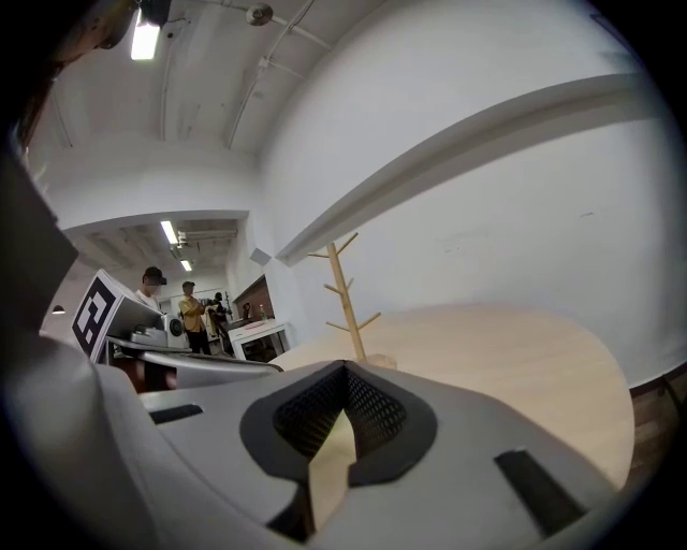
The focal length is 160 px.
Straight-line distance, the surface at (461, 218) to the surface at (402, 313) (inches)? Use a full sentence.
Answer:
The segment joining the surface at (461, 218) and the surface at (402, 313) has a length of 22.1 inches.
Straight-line distance, the surface at (354, 345) to the surface at (274, 284) (inches)? Use a full sentence.
Answer:
The segment joining the surface at (354, 345) and the surface at (274, 284) has a length of 65.4 inches.
Straight-line distance, the surface at (298, 260) to the surface at (368, 294) (inches)? Use a full sentence.
Answer:
The segment joining the surface at (298, 260) and the surface at (368, 294) has a length of 36.2 inches.
